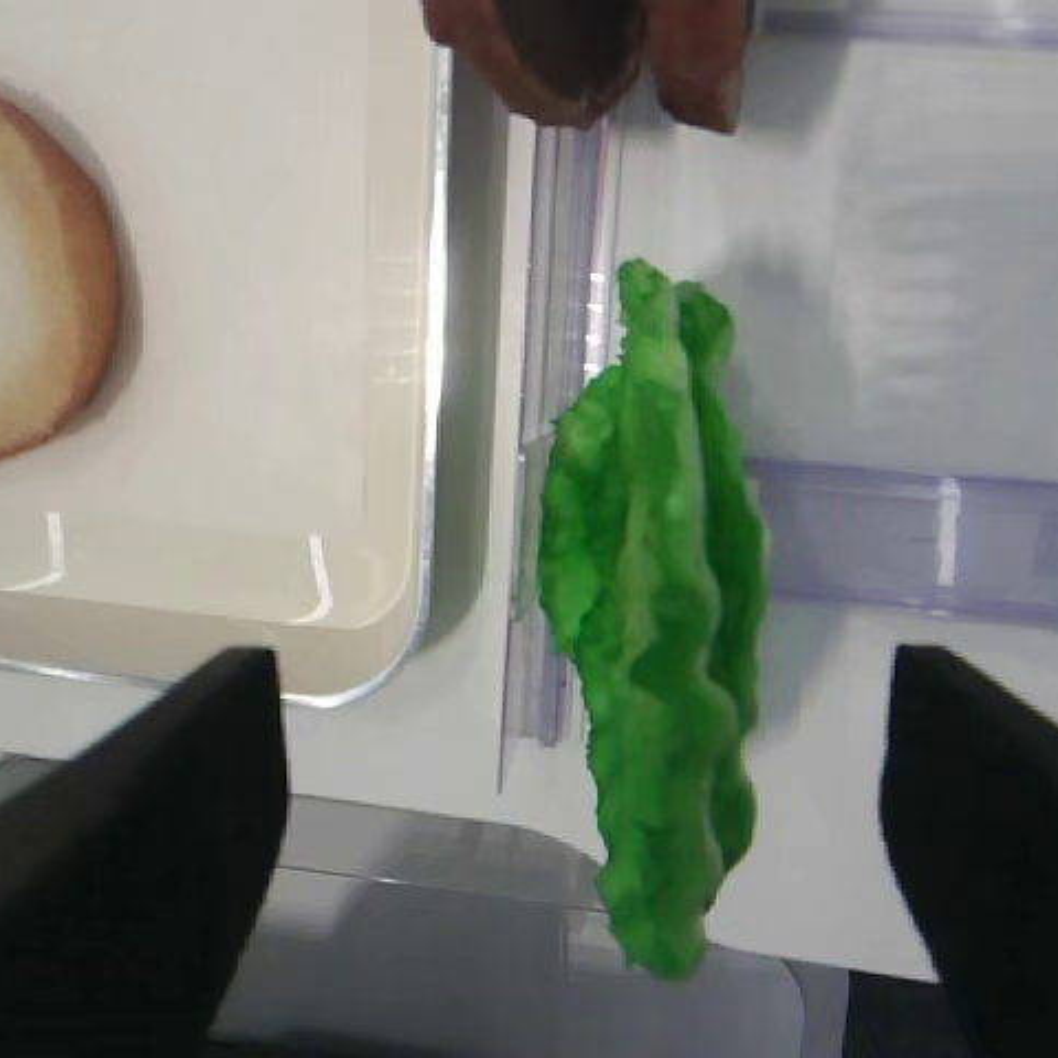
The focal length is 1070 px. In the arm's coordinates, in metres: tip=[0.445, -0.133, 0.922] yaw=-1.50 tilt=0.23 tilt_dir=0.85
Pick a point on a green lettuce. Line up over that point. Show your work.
Green lettuce: at (660, 598)
Where the gripper would land: (603, 660)
Offset right in the picture ≈ 0.008 m
Offset up in the picture ≈ 0.009 m
Picture right, in the arm's axes = (cos(yaw), sin(yaw)) = (cos(-1.50), sin(-1.50)) = (0.071, -0.997)
Picture up, in the arm's axes = (-sin(yaw), cos(yaw)) = (0.997, 0.071)
Move = offset right × picture right + offset up × picture up = 0.008 × (0.071, -0.997) + 0.009 × (0.997, 0.071) = (0.010, -0.007) m
New position = tip + move = (0.445, -0.133) + (0.010, -0.007) = (0.455, -0.140) m
Length of the move = √(0.010² + (-0.007)²) = 0.012 m
Lined up before the move (within 0.02 m)? 0.012 < 0.02, so yes
